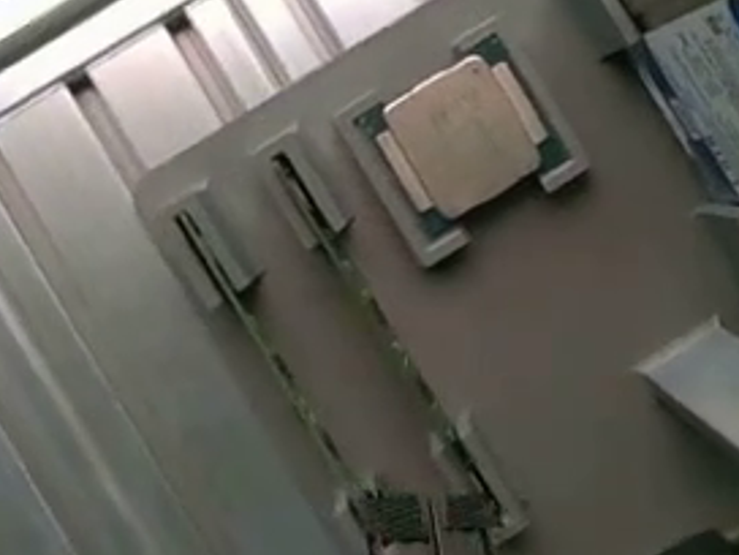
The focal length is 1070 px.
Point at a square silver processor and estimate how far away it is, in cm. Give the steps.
Pixel: (465, 134)
Edges: (398, 176), (526, 99)
Size in pixels = sqrt((526 - 398)**2 + (176 - 99)**2) = 149 px
Real size ~ 4.8 cm
Distance = focal length * real size / size in pixels = 1070 * 4.8 / 149 = 34.5 cm
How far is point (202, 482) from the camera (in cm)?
36.5
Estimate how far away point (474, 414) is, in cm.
35.6
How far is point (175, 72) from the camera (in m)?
0.371
